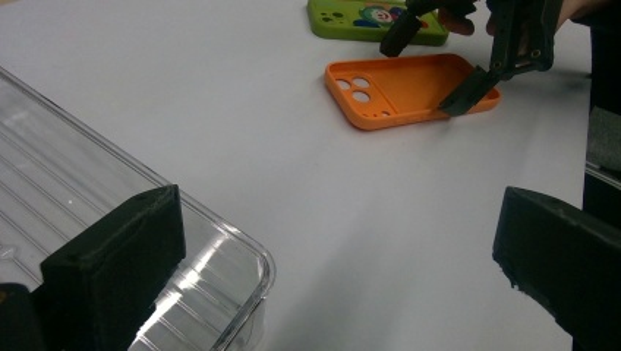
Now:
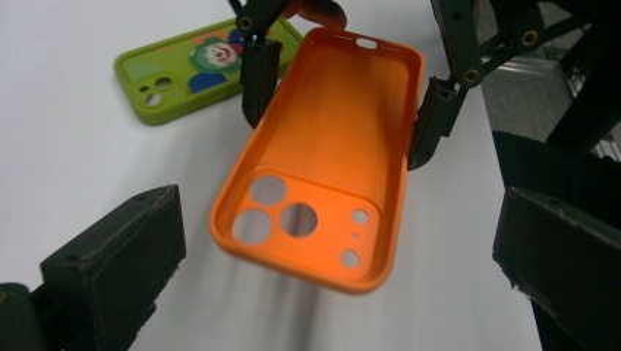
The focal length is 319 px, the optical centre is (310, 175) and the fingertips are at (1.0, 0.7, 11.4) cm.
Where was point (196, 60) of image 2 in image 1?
[363, 13]
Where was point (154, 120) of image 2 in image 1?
[322, 33]
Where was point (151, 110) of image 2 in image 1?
[323, 24]
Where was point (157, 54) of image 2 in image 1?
[339, 2]
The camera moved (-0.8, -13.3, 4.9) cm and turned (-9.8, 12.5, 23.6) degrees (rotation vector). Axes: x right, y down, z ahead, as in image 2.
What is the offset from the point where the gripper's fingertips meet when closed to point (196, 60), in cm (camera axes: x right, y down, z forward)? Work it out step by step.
In image 1: (363, 13)
Lens distortion: small
With the camera's turn undone = (363, 13) rotated by (9.8, -12.5, -23.6) degrees = (207, -58)
Parallax in y = -58 - 60 = -118 px
Pixels from centre = -58 - 175 = -233 px
Depth = (focal length × move down - pixels from centre × move ahead) / parallax = (319 × (-13.3) - (-233) × 4.9) / (-118) = (-4242.7 - (-1141.7)) / (-118) = -3101 / (-118) = 26.3 cm
Right of the camera = (x - centre x) × depth / focal length = (196 - 310) × 26.3 / 319 = -9.4 cm
Down from the camera = (y - centre y) × depth / focal length = (60 - 175) × 26.3 / 319 = -9.5 cm
From the fingertips = (right, down, depth) - fingertips = (-9.4, -9.5, 26.3) - (1.0, 0.7, 11.4) = (-10.4, -10.2, 14.9) cm
Between the fingers? no
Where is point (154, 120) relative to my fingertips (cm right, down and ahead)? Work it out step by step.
In image 1: (322, 33)
Lens distortion: small
With the camera's turn undone = (322, 33) rotated by (9.8, -12.5, -23.6) degrees = (172, -21)
Parallax in y = -21 - 120 = -141 px
Pixels from centre = -21 - 175 = -196 px
Depth = (focal length × move down - pixels from centre × move ahead) / parallax = (319 × (-13.3) - (-196) × 4.9) / (-141) = (-4242.7 - (-960.4)) / (-141) = -3282.3 / (-141) = 23.3 cm
Right of the camera = (x - centre x) × depth / focal length = (154 - 310) × 23.3 / 319 = -11.4 cm
Down from the camera = (y - centre y) × depth / focal length = (120 - 175) × 23.3 / 319 = -4.0 cm
From the fingertips = (right, down, depth) - fingertips = (-11.4, -4.0, 23.3) - (1.0, 0.7, 11.4) = (-12.4, -4.7, 11.9) cm
Between the fingers? no
